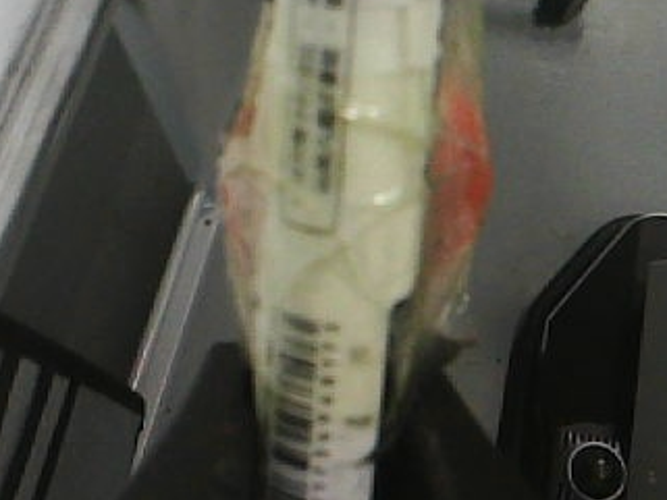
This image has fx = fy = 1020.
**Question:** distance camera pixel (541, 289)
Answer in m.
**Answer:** 1.12

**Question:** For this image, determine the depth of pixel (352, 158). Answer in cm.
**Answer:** 9

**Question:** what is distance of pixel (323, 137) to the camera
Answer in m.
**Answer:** 0.09

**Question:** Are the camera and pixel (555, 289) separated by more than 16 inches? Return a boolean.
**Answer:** true

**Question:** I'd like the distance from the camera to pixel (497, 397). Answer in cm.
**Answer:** 109

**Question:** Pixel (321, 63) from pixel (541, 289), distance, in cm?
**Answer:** 106

